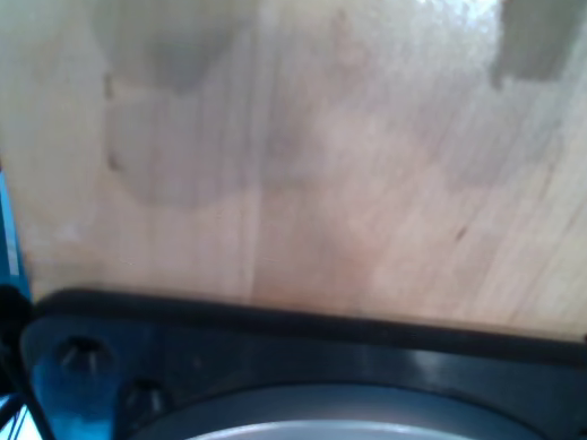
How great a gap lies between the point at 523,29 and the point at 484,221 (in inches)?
1.38

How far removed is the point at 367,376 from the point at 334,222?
0.037 meters

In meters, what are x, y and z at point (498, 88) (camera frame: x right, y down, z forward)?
(0.030, -0.019, 0.104)

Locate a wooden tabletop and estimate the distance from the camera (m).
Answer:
[314, 138], 0.110 m

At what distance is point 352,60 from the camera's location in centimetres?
10.1

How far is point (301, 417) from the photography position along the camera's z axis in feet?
0.431

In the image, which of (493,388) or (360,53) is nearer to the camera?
(360,53)

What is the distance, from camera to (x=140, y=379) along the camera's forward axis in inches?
5.76

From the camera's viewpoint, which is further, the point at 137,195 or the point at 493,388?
the point at 493,388

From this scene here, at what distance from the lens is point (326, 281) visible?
0.132m

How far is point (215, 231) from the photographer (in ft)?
0.408

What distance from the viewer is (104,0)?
0.318 feet

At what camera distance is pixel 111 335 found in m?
0.137

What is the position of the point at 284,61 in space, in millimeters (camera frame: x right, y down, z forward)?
(-1, -23, 102)

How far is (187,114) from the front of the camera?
108mm

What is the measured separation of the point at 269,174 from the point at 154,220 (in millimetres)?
24

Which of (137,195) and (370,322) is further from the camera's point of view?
(370,322)

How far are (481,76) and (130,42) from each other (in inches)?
2.02
